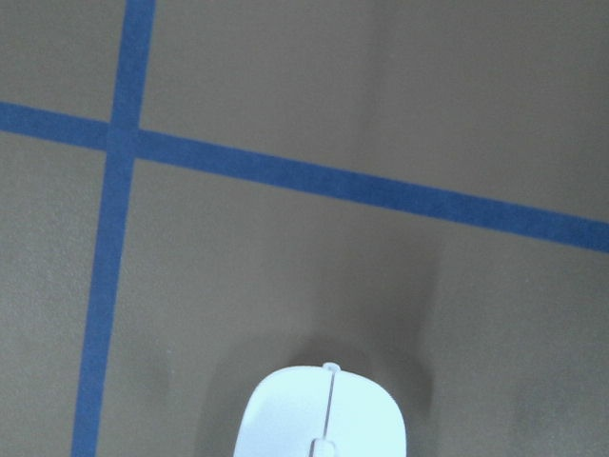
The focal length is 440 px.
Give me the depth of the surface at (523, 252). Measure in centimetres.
15.4 centimetres
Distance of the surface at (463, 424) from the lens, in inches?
6.5 inches
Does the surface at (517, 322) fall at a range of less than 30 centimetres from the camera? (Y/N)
Y
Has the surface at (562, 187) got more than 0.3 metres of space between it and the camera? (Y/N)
N
